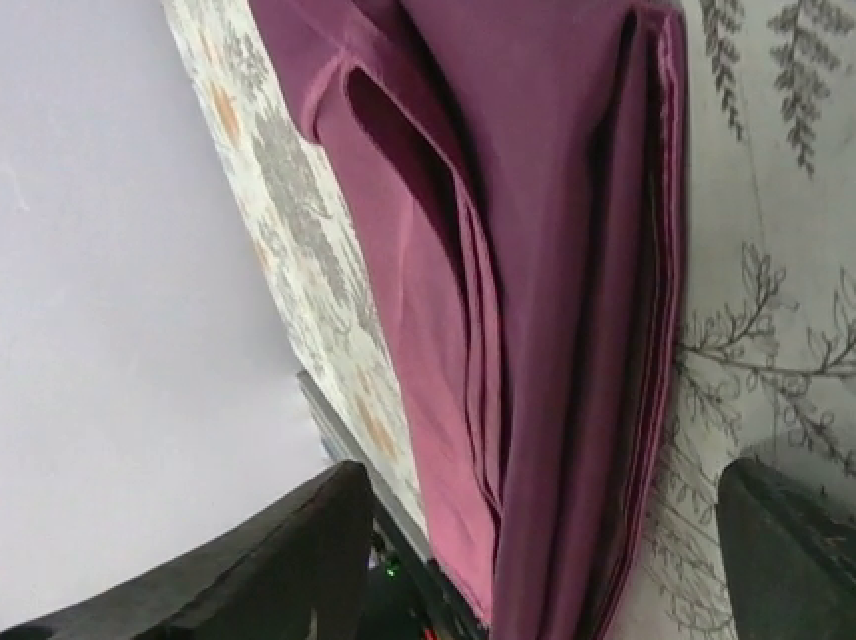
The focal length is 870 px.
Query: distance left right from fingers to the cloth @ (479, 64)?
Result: 1.1 centimetres left, approximately.
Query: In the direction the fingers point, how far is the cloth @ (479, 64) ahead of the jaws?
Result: The cloth @ (479, 64): 4.9 centimetres.
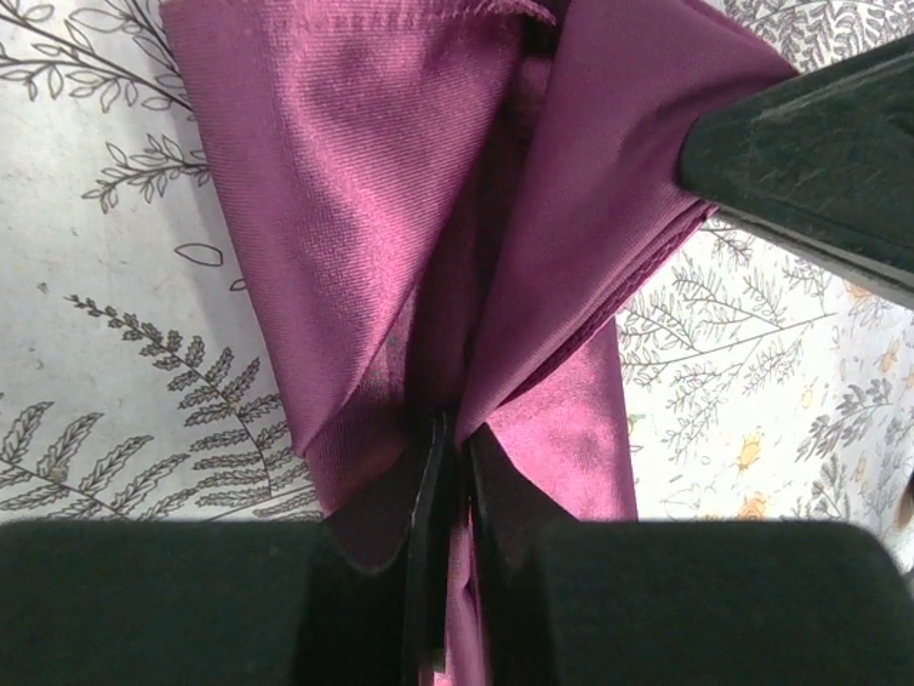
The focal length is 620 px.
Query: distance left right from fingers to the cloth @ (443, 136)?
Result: 0.3 centimetres left, approximately.
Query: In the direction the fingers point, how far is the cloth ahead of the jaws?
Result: The cloth: 3.9 centimetres.
